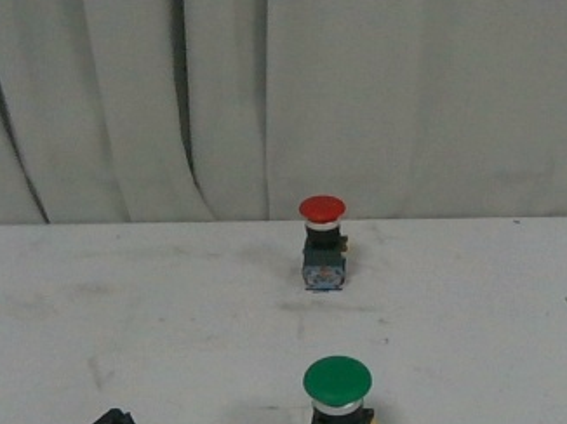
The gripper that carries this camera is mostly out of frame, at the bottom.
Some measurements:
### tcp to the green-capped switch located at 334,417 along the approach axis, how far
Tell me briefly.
Roughly 21cm.

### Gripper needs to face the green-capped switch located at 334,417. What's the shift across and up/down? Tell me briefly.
Jog 1cm to the left and 20cm down.

